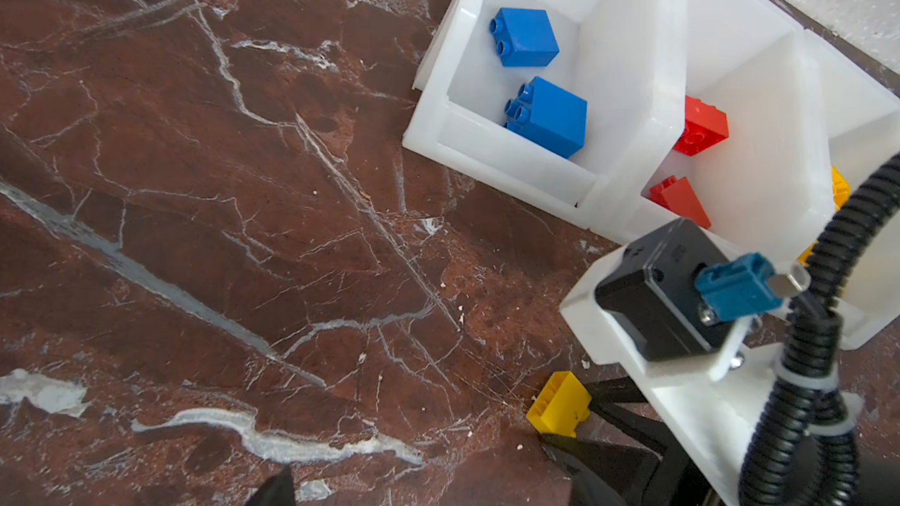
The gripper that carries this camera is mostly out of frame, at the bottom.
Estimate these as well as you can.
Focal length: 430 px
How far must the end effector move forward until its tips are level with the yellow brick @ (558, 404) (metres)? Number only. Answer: 0.113
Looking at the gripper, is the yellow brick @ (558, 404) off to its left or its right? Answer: right
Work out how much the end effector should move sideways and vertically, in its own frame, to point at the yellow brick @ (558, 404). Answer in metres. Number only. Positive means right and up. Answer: (0.071, -0.086)
